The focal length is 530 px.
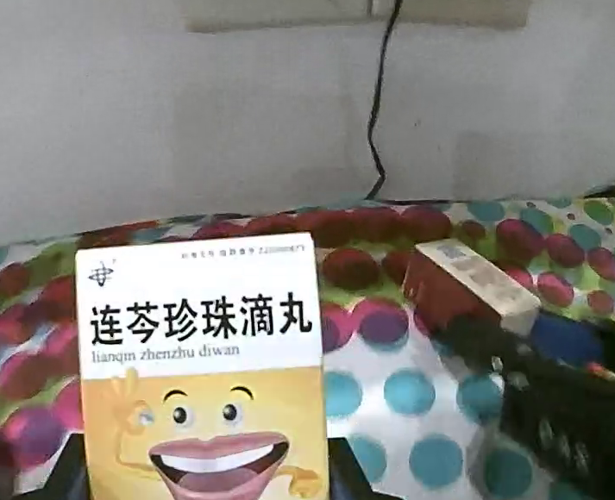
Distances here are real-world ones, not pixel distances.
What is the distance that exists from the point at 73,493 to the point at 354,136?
0.24 meters

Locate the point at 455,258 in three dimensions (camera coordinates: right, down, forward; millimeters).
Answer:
(70, 3, 241)

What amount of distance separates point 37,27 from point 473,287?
0.23m

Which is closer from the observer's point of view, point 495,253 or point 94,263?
point 94,263

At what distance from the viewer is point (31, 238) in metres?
0.29

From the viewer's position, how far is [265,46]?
0.778 ft

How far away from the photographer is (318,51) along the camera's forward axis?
0.24 metres

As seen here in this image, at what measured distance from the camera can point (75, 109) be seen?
242 millimetres

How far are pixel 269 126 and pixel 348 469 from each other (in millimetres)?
206

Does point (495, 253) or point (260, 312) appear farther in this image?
point (495, 253)

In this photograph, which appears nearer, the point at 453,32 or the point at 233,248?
the point at 233,248

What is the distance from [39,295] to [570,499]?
0.29 meters

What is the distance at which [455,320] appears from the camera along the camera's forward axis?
0.748 ft

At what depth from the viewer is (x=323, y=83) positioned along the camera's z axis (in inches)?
10.10

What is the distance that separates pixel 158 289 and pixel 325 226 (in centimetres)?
20.4

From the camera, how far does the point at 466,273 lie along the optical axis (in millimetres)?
229

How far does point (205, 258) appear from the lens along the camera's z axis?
10.5cm

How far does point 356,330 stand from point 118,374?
0.553 feet

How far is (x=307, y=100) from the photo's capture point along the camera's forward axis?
0.862 ft

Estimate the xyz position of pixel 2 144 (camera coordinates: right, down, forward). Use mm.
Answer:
(-160, -61, 245)

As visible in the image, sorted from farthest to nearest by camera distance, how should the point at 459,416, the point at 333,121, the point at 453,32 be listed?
the point at 333,121, the point at 453,32, the point at 459,416

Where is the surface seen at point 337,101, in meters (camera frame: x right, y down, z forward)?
(0.017, -0.076, 0.265)

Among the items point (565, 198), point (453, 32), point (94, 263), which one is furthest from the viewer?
point (565, 198)
